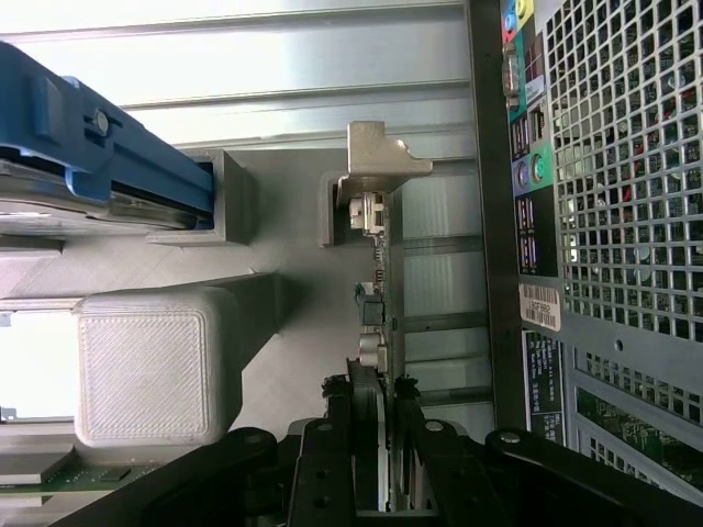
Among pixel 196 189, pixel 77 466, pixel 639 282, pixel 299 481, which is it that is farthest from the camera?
pixel 77 466

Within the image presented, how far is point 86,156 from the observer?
3.41 inches

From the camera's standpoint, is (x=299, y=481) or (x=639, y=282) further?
(x=639, y=282)

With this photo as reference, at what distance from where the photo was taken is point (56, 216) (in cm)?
11.6

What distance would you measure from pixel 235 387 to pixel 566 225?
0.133 meters

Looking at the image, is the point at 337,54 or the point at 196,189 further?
the point at 337,54

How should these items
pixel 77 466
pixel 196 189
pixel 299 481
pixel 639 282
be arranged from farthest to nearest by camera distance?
pixel 77 466, pixel 196 189, pixel 639 282, pixel 299 481

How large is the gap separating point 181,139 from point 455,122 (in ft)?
0.457

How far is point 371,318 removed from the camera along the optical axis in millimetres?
154

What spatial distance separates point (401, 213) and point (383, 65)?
0.249 feet

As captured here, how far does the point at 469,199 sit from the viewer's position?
0.721 feet

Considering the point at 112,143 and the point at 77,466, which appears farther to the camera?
the point at 77,466

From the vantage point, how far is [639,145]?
0.120 metres

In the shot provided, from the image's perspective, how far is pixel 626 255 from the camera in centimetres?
12.8

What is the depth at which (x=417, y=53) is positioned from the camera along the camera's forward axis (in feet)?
0.713

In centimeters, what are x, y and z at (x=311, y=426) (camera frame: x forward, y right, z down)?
(10.8, -1.0, 4.0)

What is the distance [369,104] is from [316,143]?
1.30 inches

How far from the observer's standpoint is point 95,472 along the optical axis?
0.205 m

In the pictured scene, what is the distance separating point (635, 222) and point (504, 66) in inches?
4.22

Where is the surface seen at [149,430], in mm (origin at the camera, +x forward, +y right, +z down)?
(77, -36, 29)

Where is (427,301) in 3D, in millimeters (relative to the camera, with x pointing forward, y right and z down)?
(222, 40, 17)

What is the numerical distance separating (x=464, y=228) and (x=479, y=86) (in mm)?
68

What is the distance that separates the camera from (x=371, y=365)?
15.6 cm
